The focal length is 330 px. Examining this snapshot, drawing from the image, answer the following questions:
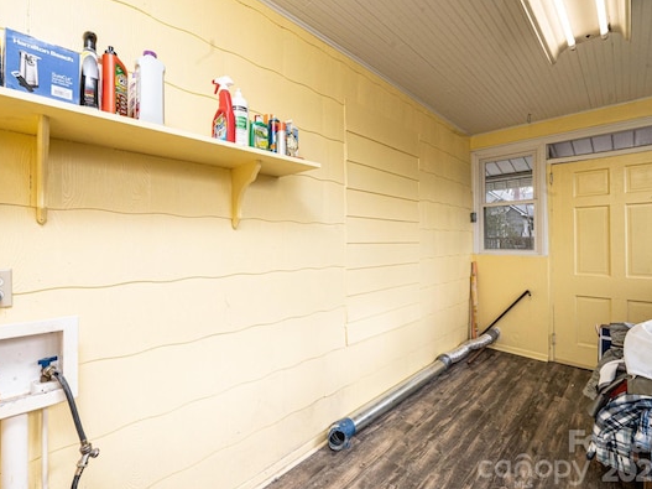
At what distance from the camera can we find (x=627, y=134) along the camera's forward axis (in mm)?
3261

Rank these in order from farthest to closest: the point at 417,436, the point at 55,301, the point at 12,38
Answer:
the point at 417,436
the point at 55,301
the point at 12,38

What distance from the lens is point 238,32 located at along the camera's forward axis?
1.54 meters

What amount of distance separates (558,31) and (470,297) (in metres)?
2.85

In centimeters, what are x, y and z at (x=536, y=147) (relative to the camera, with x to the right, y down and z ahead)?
(222, -103, 367)

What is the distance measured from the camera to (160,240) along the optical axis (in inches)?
49.9

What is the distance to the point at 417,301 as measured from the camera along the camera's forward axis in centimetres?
302

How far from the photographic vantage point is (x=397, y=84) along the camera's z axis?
2719 mm

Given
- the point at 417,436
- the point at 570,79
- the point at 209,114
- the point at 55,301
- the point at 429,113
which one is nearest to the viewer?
the point at 55,301

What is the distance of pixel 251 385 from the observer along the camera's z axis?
5.30 ft

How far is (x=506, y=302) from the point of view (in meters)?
3.85

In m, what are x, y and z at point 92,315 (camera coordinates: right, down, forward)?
(-0.82, 0.25, 1.09)

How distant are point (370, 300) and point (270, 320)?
37.1 inches

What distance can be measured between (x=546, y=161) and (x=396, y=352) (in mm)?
2606

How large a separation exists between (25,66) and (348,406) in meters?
2.31

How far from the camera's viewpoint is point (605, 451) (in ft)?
5.44

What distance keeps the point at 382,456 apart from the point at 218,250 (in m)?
1.55

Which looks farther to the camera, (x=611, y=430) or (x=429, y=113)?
(x=429, y=113)

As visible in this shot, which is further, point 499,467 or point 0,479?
point 499,467

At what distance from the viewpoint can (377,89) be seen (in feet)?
8.28

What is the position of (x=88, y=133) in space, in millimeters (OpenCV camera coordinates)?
(-766, -358, 986)

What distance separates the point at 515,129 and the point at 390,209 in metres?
2.19

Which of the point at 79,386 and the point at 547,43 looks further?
the point at 547,43
